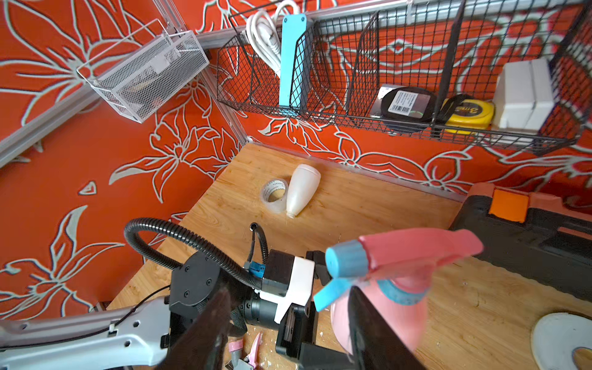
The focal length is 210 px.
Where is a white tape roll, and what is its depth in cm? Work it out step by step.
Position in the image: (278, 184)
Opposite edges: (271, 211), (275, 179)
Apparent size = √((275 - 271)² + (211 - 179)²) = 32 px
Physical size ≈ 10.1 cm
Distance from the camera = focal length · physical size / apparent size = 210 · 10.1 / 32 = 66.3 cm
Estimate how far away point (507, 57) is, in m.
0.297
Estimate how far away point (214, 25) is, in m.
0.560
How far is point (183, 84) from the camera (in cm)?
55.6
